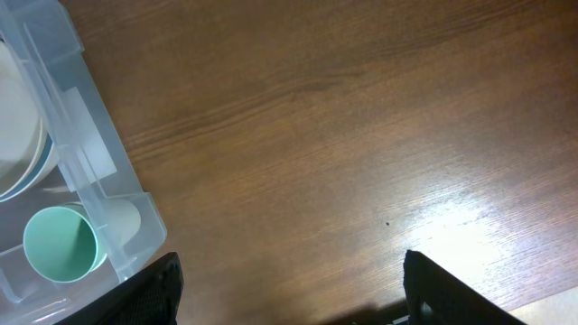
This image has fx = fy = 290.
Q1. Between point (31,48) and the container seen at (99,154), which is nearer the lens?
A1. Point (31,48)

Q2. Tell me how far into the scene point (217,311) sits, measured from the camera. A rough figure will do.
A2. 41 cm

Q3. How far off is point (234,189) from whoever took this picture? A rough figure will do.
A3. 40 cm

Q4. depth of point (330,163)
A rough figure will do.
A4. 39 cm

Q5. Range to point (311,71)? A rough figure will do.
A5. 39 cm

Q6. Find the distance between the container seen at (99,154) and point (234,189). A rough figure will do.
A6. 19 cm

